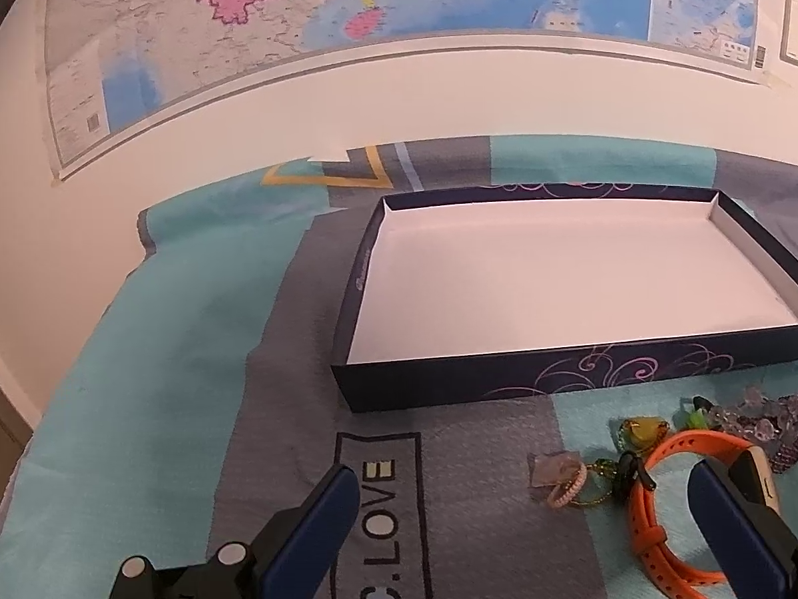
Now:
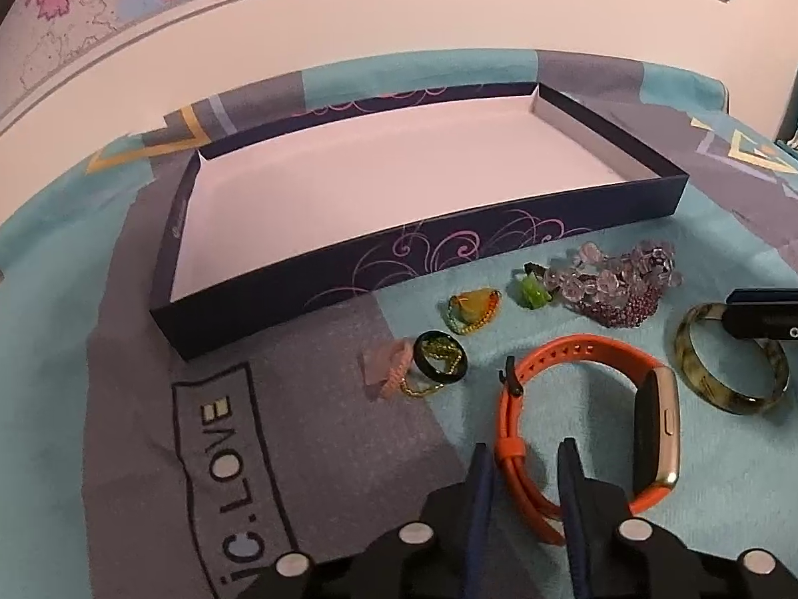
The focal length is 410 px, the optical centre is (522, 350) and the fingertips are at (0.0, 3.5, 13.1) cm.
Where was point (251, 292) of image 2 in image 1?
[437, 375]
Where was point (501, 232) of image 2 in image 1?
[678, 361]
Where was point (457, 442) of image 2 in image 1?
[603, 557]
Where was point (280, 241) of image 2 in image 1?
[464, 320]
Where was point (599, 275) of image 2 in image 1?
[758, 421]
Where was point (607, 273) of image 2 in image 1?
[766, 421]
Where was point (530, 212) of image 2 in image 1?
[707, 347]
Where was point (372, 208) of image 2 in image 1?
[555, 305]
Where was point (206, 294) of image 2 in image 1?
[396, 369]
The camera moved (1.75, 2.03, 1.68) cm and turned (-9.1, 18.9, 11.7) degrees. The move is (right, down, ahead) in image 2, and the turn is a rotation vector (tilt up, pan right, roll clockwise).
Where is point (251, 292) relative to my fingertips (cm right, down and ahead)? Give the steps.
Same point in image 1: (437, 375)
Lens distortion: too large to triangulate
Depth by eye ≈ 13.7 cm
Right of the camera ≈ -10.8 cm
Down from the camera ≈ -2.3 cm
From the fingertips = (right, down, depth) - fingertips = (-10.8, -2.3, 13.7) - (0.0, 3.5, 13.1) = (-10.8, -5.8, 0.6) cm
Between the fingers? no
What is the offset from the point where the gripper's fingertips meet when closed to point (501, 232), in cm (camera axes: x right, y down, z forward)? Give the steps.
Same point in image 1: (678, 361)
Lens distortion: small
Without the rotation = (678, 361) rotated by (9.1, -18.9, -11.7) degrees = (530, 280)
Parallax in y = 280 - 232 = 48 px
Pixels from centre = 280 - 350 = -70 px
Depth = (focal length × move down - pixels from centre × move ahead) / parallax = (410 × 2.03 - (-70) × 1.68) / 48 = (832.3 - (-117.6)) / 48 = 949.9 / 48 = 19.8 cm
Right of the camera ≈ -1.0 cm
Down from the camera ≈ -5.9 cm
From the fingertips = (right, down, depth) - fingertips = (-1.0, -5.9, 19.8) - (0.0, 3.5, 13.1) = (-1.0, -9.4, 6.7) cm
Between the fingers? no
